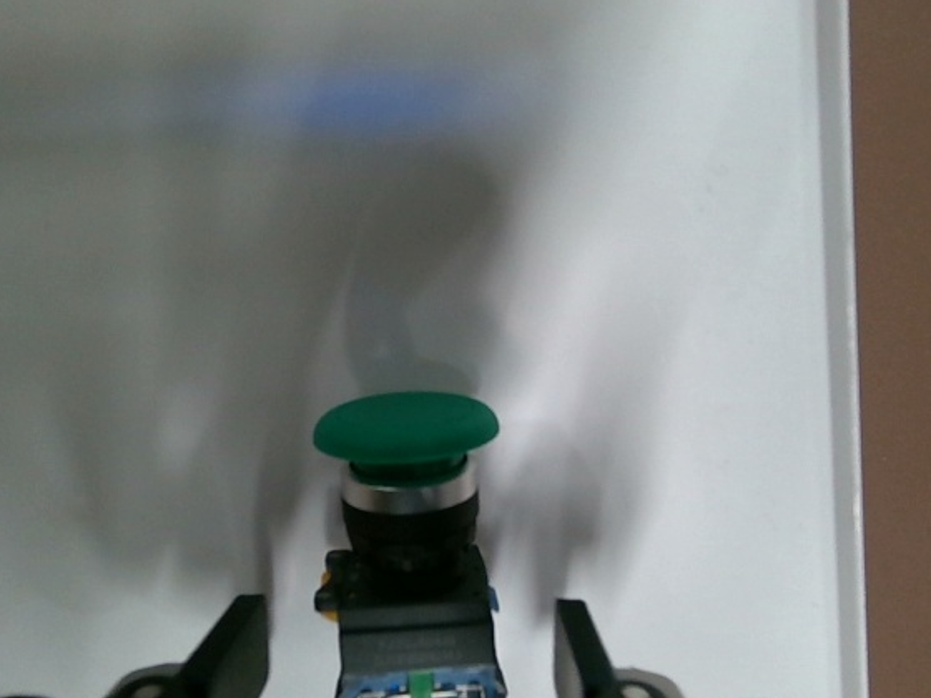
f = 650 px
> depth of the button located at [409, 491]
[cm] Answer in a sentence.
The scene depth at the button located at [409, 491] is 12.4 cm.
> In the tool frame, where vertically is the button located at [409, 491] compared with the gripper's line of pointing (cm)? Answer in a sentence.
In the end effector frame, the vertical misalignment between the approach axis and the button located at [409, 491] is 4.5 cm up.
